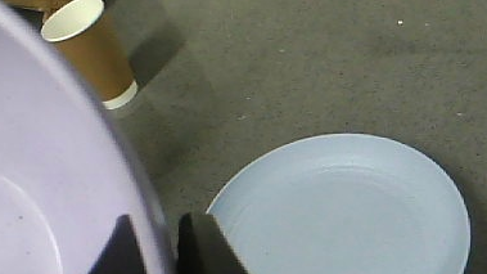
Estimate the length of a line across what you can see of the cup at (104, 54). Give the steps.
Physical size ≈ 14.4 cm
Edge pixels: (62, 8), (137, 89)
Size in pixels = √((137 - 62)² + (89 - 8)²) = 110 px
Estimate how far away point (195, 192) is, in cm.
66.0
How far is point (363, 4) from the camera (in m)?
0.784
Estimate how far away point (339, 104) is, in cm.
66.8
